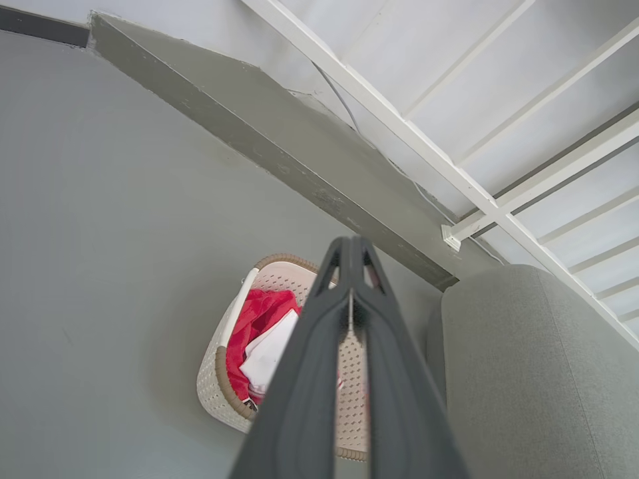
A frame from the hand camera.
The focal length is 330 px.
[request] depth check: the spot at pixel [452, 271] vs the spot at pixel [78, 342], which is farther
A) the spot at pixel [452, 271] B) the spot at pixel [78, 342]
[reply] A
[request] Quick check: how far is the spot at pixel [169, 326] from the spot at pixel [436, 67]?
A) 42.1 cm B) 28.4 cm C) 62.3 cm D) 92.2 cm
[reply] D
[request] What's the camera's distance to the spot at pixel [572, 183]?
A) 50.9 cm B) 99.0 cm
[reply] B
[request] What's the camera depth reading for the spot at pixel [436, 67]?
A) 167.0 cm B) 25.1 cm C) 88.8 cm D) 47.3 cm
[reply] C
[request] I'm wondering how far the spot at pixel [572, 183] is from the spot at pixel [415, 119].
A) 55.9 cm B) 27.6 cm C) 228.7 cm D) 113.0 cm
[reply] A
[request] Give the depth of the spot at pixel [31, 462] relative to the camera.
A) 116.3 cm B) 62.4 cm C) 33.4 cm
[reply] C
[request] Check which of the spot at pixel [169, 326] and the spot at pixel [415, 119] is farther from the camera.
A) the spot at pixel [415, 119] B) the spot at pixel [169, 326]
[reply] A
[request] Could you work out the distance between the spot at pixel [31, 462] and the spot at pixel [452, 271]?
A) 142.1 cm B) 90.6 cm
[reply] B
